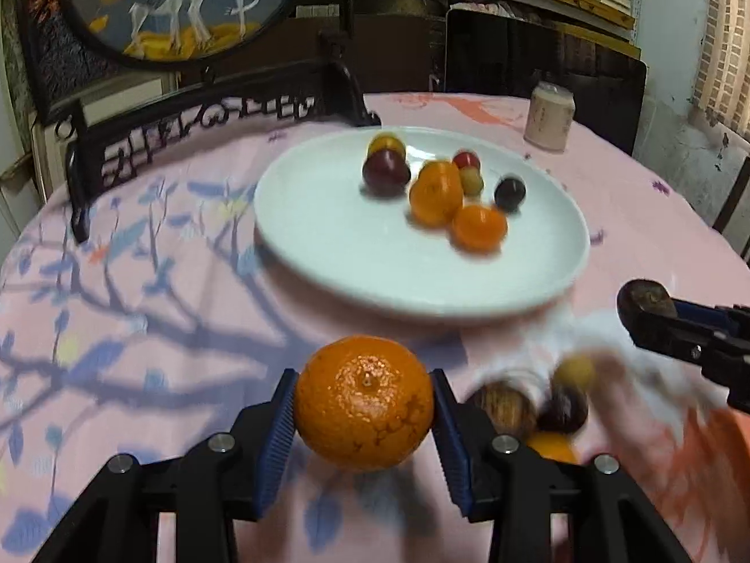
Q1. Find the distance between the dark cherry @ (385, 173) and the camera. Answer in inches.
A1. approximately 10.6 inches

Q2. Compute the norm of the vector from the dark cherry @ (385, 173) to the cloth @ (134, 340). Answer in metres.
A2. approximately 0.222 metres

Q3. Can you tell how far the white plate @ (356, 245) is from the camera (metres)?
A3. approximately 0.246 metres

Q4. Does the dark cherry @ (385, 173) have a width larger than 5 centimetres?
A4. no

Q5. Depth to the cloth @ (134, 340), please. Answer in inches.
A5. approximately 7.5 inches

